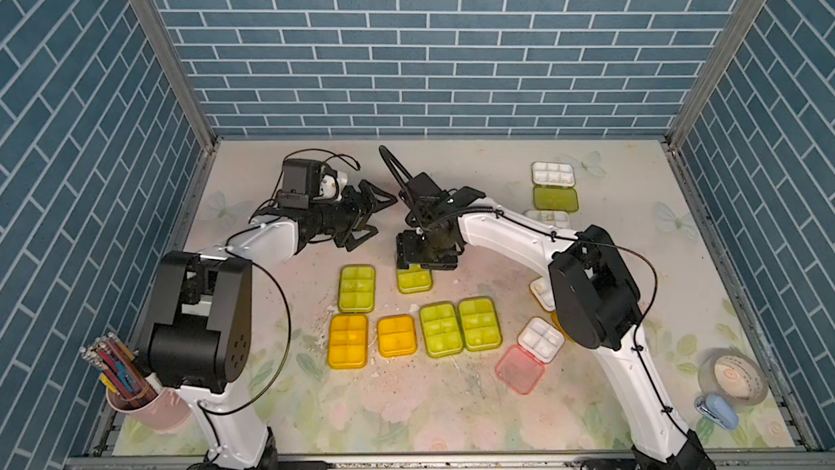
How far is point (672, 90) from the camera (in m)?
1.167
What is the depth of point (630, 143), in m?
1.242
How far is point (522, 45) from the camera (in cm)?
106.0
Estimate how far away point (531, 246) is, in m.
0.631
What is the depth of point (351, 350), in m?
0.887
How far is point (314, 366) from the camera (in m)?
0.877
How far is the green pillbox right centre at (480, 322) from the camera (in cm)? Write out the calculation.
Edges: (476, 296), (484, 348)
Real size ~ 9.7 cm
Apparent size = sqrt((484 - 476)**2 + (348 - 296)**2) = 53 px
Focal length ~ 490 px
Distance = focal length * real size / apparent size = 490 * 9.7 / 53 = 89.7 cm
